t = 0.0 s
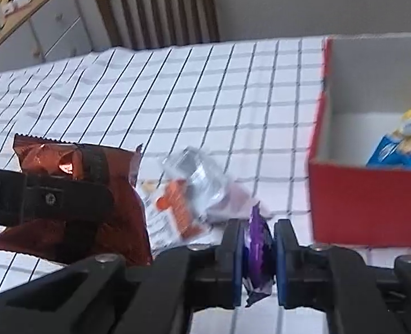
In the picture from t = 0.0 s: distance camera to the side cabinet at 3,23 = 1063 mm
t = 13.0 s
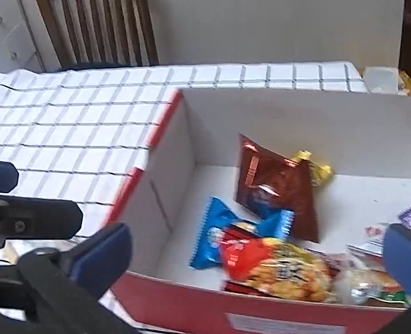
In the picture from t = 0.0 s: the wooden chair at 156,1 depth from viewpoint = 1320 mm
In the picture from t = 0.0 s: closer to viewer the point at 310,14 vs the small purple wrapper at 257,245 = the small purple wrapper at 257,245
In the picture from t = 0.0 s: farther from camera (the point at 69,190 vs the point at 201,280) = the point at 69,190
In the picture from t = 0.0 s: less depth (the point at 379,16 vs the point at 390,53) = the point at 390,53
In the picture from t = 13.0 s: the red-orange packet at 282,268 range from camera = 288 mm
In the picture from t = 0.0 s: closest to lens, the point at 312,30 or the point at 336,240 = the point at 336,240
